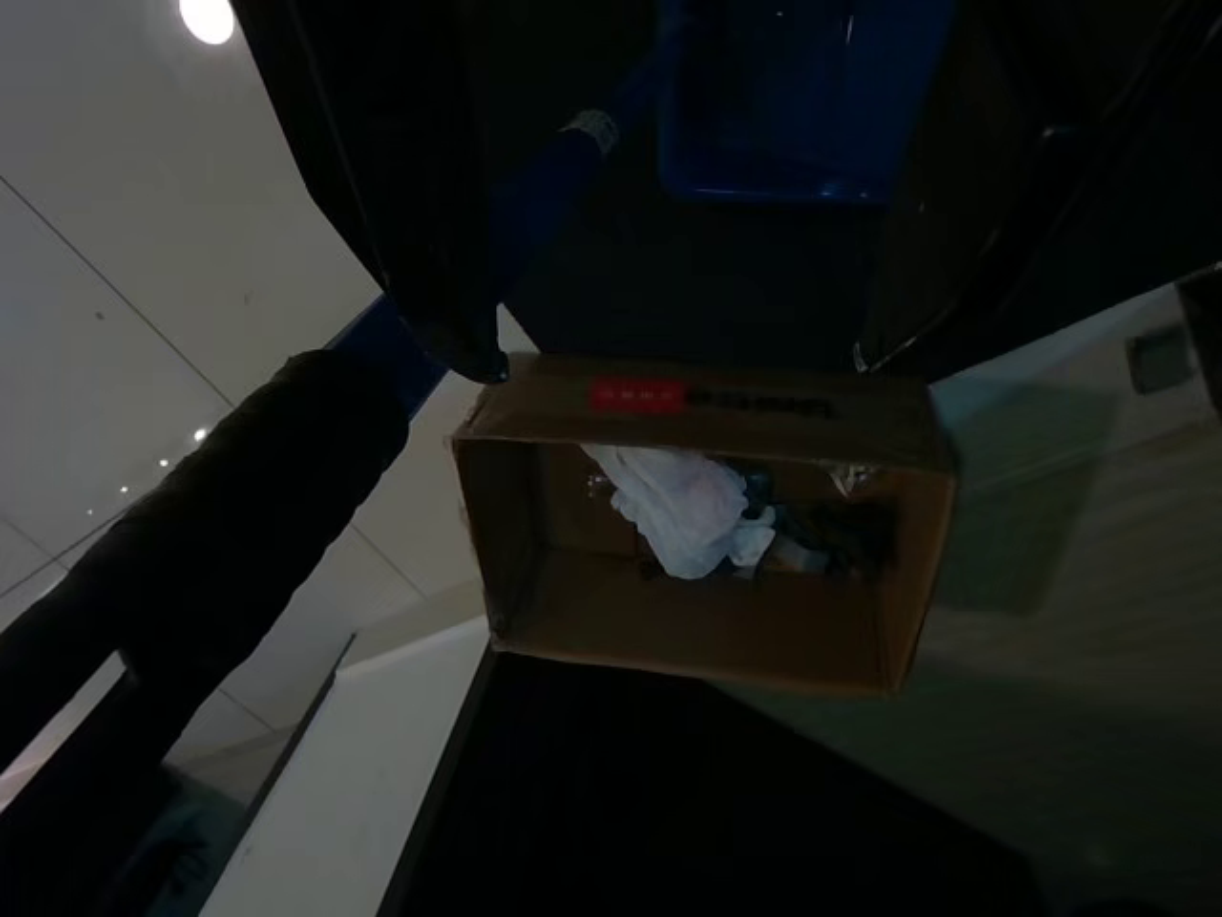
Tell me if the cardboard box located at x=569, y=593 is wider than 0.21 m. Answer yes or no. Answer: Yes
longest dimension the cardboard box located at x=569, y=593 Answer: close to 0.419 m
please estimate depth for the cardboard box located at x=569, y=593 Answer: Maybe 0.841 m.
